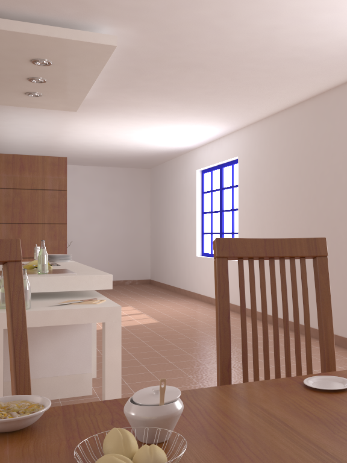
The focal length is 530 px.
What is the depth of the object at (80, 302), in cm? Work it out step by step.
Edges: (61, 302), (104, 301)
Real size ≈ 27.2 cm
Size in pixels = √((104 − 61)² + (302 − 301)²) = 43 px
Distance = focal length × real size ÷ size in pixels = 530 × 27.2 ÷ 43 = 335.3 cm
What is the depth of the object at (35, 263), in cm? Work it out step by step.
Edges: (24, 267), (51, 267)
Real size ≈ 21.8 cm
Size in pixels = 51 − 24 = 27 px
Distance = focal length × real size ÷ size in pixels = 530 × 21.8 ÷ 27 = 427.9 cm
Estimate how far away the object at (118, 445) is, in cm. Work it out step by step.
Edges: (102, 444), (137, 444)
Real size ≈ 5.0 cm
Size in pixels = 137 − 102 = 35 px
Distance = focal length × real size ÷ size in pixels = 530 × 5.0 ÷ 35 = 75.7 cm
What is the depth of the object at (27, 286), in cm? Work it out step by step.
Edges: (25, 268), (28, 309)
Real size ≈ 23.3 cm
Size in pixels = √((28 − 25)² + (309 − 268)²) = 41 px
Distance = focal length × real size ÷ size in pixels = 530 × 23.3 ÷ 41 = 301.2 cm
